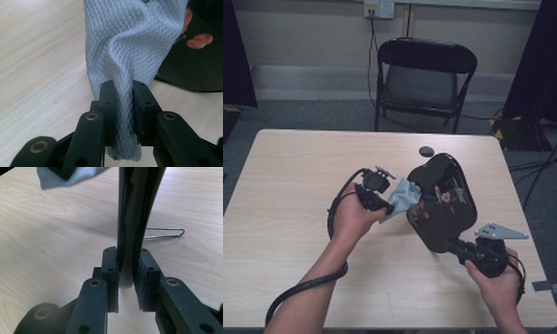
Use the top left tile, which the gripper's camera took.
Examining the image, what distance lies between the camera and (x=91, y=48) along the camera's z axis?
0.348ft

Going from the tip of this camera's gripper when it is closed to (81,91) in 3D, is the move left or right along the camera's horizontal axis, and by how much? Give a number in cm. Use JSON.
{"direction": "left", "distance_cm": 4.3}

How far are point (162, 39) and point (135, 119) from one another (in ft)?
0.185

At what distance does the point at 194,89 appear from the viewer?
20.7cm

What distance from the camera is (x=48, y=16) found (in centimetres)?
20.5

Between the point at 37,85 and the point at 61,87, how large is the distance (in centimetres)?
2.9

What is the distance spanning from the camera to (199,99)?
209 mm

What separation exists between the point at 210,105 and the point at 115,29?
0.611ft

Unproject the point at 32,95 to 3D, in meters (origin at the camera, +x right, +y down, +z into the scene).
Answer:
(-0.092, 0.013, 0.175)

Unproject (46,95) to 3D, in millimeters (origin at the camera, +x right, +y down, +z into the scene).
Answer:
(-76, 14, 177)

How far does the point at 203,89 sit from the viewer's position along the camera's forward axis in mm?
207

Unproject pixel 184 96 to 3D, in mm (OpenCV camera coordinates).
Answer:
(99, 17, 207)

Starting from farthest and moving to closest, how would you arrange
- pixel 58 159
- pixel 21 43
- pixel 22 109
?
pixel 21 43 → pixel 22 109 → pixel 58 159

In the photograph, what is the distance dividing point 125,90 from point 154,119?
0.027 metres

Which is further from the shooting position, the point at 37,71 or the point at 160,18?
the point at 37,71

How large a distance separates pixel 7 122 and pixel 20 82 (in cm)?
4.6

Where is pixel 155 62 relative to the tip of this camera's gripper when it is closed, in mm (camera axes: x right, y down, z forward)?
(26, -23, 2)

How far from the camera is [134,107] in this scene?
3.70 inches

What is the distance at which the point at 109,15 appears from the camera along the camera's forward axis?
9.6 centimetres

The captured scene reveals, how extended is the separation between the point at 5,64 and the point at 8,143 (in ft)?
0.302

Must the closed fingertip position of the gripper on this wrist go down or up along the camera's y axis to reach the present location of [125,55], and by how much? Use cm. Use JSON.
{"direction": "up", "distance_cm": 2.6}

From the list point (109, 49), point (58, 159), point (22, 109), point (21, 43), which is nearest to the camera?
point (58, 159)

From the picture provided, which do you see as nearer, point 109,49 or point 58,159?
point 58,159

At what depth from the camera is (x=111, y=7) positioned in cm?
9.5

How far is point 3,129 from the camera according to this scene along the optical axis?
0.160 m

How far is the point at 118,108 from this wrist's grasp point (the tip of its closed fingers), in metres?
0.021

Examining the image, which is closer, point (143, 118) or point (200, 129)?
point (143, 118)
